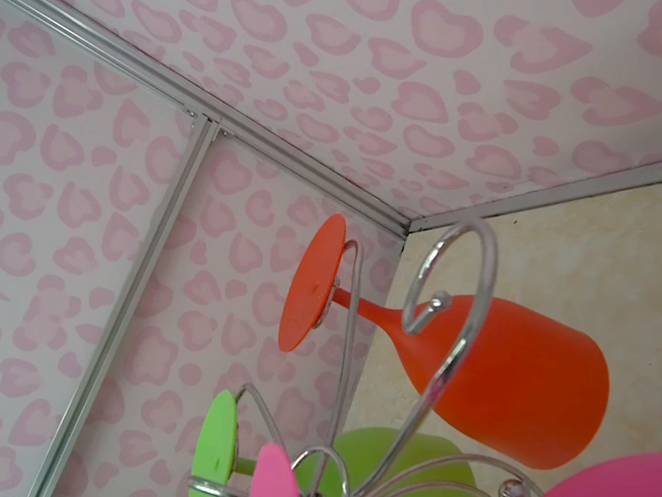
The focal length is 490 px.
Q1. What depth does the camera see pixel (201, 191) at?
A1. The camera is 0.803 m from pixel (201, 191).

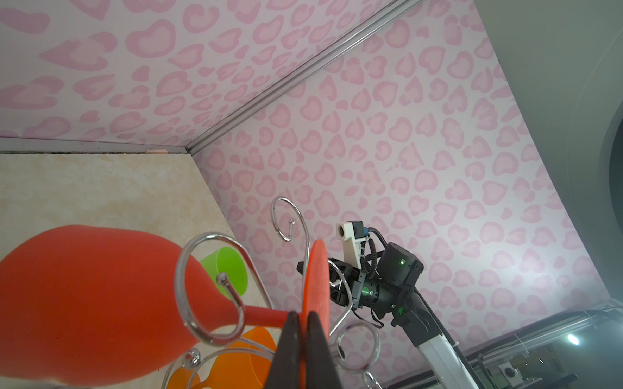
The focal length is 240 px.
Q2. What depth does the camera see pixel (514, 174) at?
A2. The camera is 0.747 m from pixel (514, 174).

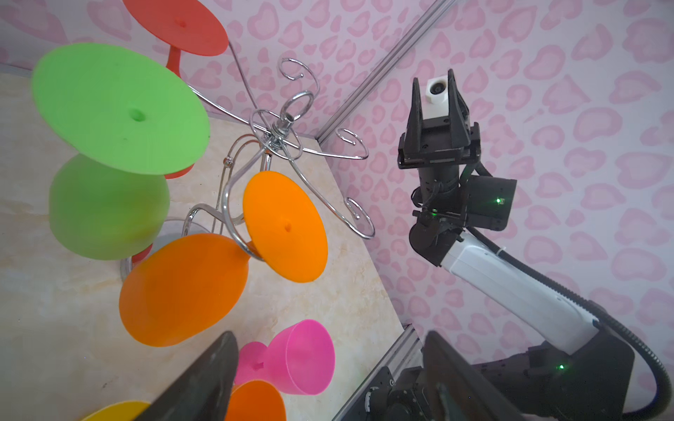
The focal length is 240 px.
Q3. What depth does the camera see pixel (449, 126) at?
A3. The camera is 0.317 m from pixel (449, 126).

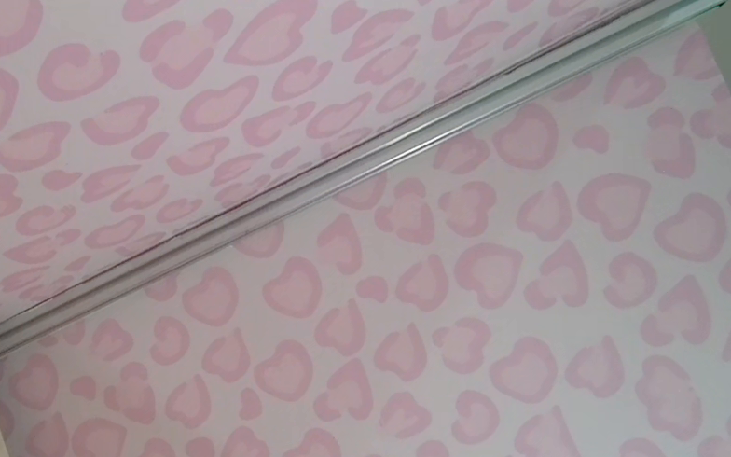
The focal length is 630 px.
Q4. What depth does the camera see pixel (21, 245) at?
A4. The camera is 0.568 m from pixel (21, 245).

